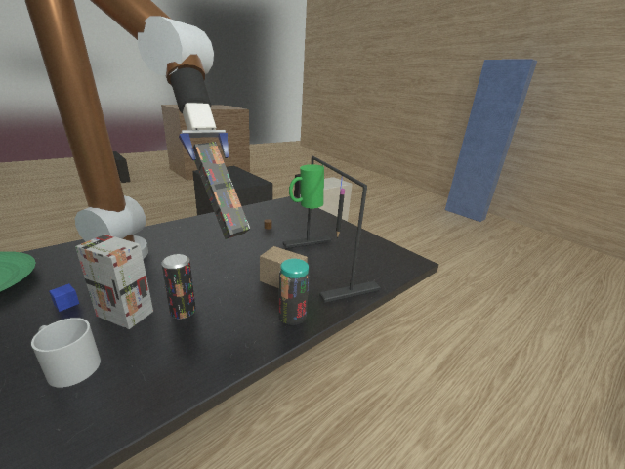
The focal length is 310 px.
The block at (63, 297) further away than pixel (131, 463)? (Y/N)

N

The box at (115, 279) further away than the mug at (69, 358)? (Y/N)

Y

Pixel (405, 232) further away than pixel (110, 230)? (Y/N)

Y

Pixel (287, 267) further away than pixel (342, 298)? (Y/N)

N

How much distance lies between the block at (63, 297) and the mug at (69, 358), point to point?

approx. 9.0 inches

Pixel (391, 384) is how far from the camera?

approx. 51.1 inches

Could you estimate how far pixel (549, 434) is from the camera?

approx. 45.1 inches

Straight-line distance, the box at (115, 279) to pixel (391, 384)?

approx. 44.6 inches

